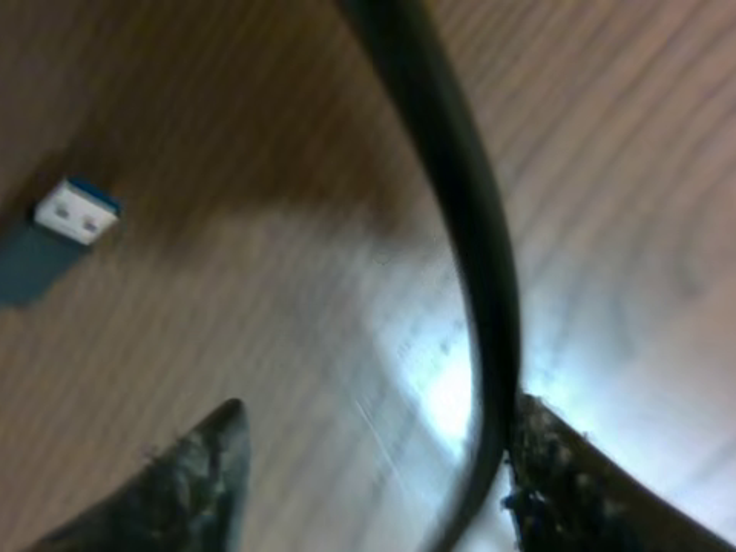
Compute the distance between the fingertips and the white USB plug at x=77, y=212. 8.6 centimeters
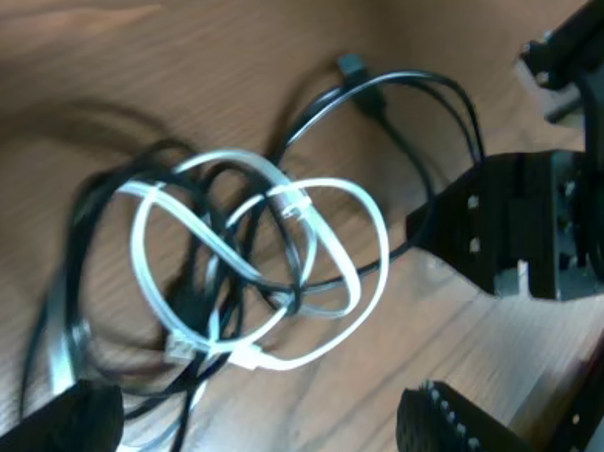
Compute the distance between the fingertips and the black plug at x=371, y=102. 26.0 centimeters
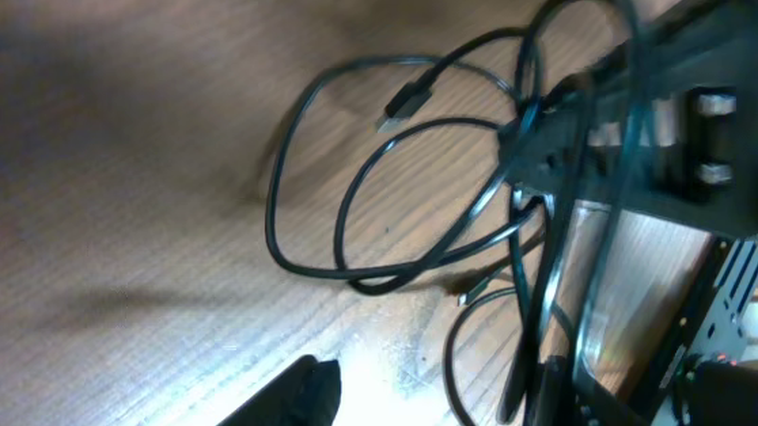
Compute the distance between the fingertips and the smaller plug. 19.3 centimeters
